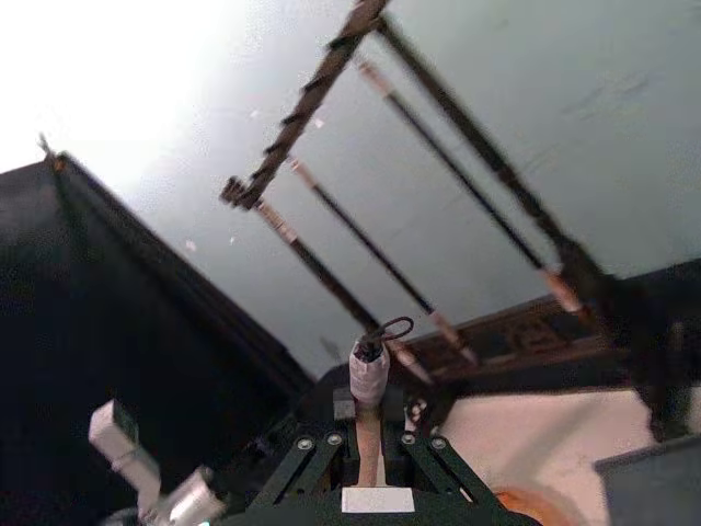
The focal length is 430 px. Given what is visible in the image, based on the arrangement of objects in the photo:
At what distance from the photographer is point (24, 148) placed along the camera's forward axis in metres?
1.09

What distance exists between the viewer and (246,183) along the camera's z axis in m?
0.74

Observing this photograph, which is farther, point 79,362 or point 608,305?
point 79,362

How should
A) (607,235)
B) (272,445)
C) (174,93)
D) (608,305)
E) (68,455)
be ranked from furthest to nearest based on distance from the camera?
(68,455) > (174,93) > (272,445) > (607,235) > (608,305)

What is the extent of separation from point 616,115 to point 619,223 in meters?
0.11

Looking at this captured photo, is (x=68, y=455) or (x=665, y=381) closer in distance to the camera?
(x=665, y=381)

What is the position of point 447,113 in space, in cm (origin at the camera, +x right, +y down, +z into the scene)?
(6.3, -9.4, 27.1)

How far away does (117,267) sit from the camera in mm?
1057

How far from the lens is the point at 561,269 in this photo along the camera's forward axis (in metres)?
0.29

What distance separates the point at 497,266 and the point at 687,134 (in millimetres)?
245

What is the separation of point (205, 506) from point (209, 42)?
58.1cm

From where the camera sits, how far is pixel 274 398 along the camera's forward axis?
1.11 metres

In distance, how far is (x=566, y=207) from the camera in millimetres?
443

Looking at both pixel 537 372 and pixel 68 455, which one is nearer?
pixel 537 372

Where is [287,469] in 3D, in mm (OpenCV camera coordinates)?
(-17, 58, 122)

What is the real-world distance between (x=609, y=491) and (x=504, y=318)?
0.14 meters

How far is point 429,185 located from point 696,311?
28.9 cm

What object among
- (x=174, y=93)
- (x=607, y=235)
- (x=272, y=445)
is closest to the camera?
(x=607, y=235)

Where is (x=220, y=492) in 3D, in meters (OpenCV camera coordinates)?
(-0.140, 0.253, 0.472)

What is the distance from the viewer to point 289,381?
3.698 feet

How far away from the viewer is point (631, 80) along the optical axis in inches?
13.47

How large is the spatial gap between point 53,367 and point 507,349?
943 mm

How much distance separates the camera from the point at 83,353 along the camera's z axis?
949mm
